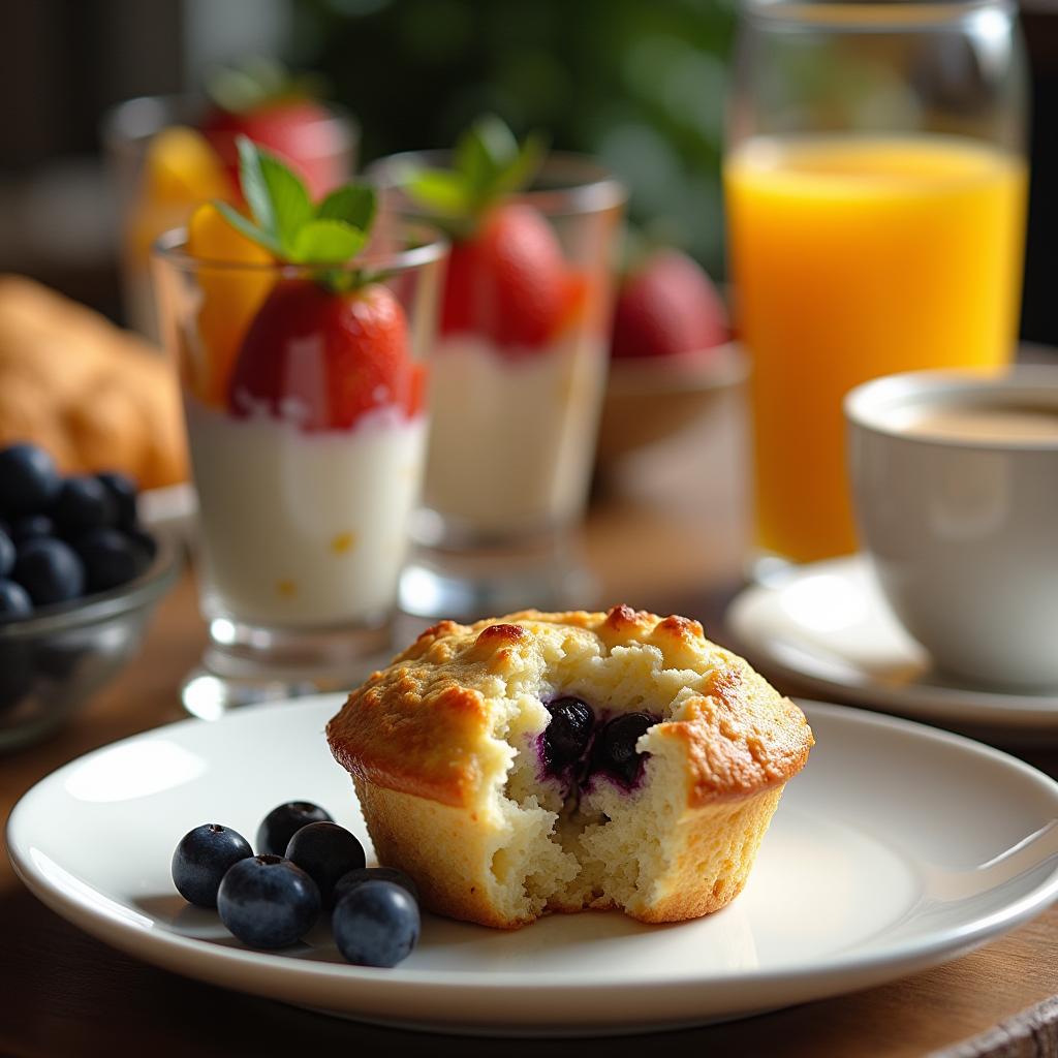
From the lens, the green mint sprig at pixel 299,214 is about 524 millimetres away.
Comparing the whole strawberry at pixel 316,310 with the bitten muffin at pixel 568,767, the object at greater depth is the whole strawberry.
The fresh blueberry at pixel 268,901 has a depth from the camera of 418 millimetres.
